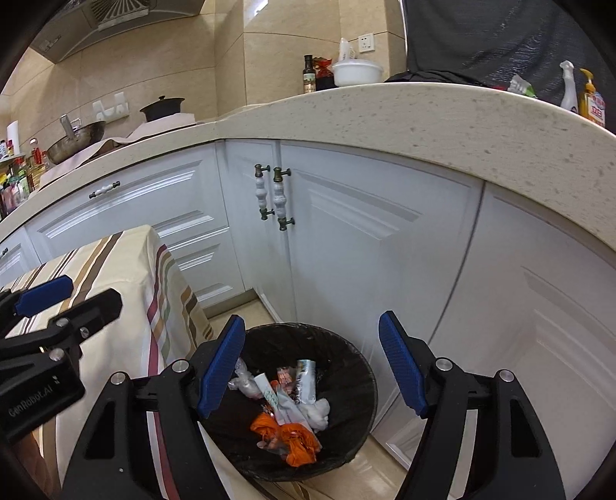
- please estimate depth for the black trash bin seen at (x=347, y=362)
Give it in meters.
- 0.346 meters.
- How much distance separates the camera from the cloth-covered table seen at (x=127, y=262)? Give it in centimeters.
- 27.3 centimeters.
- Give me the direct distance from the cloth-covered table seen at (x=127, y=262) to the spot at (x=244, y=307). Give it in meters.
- 0.767 meters.
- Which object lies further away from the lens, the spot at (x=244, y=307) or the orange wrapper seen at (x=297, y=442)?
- The spot at (x=244, y=307).
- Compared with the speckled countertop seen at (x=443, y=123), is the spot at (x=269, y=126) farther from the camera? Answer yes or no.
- Yes.
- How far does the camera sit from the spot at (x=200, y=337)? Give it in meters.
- 0.481 meters.
